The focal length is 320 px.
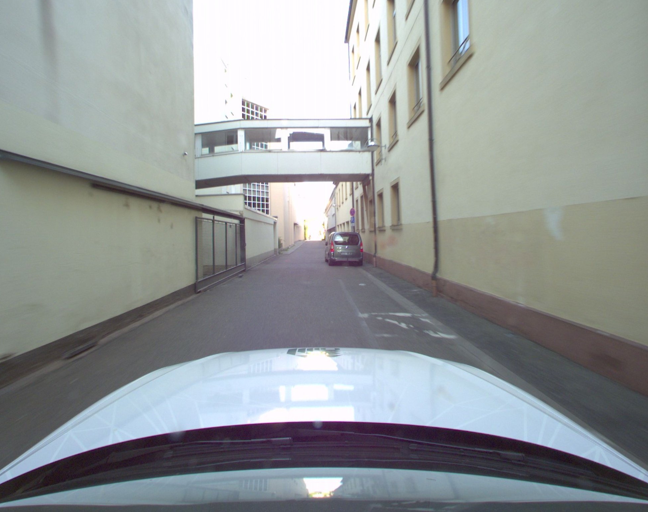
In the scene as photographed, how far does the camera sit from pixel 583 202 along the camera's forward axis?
358 centimetres

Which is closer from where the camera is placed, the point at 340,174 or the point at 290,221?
the point at 340,174

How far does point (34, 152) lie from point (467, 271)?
6.85 metres

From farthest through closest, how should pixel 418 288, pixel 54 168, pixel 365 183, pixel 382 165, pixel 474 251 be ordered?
pixel 365 183, pixel 382 165, pixel 418 288, pixel 474 251, pixel 54 168

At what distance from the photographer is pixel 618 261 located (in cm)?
323

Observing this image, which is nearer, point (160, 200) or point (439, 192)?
point (160, 200)

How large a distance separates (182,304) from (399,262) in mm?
7335

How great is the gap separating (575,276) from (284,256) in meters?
23.5

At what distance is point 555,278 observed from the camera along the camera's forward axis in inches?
160

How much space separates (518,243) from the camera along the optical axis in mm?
4746

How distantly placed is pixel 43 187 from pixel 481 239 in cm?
641

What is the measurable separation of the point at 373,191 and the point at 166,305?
11.3 metres

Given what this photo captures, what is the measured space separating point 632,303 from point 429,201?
5.37 m

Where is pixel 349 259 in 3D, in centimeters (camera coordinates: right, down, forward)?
(129, 13, 1669)

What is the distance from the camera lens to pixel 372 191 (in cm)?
1561

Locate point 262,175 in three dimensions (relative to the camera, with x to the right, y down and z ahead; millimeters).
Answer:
(-2971, -3815, 15236)

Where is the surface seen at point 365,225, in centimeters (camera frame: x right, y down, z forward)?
(241, -177, 1918)

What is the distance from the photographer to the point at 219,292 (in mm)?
9088

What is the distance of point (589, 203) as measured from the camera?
11.5ft

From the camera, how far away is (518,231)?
15.5ft

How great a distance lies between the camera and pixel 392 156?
11593mm

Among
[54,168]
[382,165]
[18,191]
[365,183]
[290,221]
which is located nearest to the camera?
[18,191]
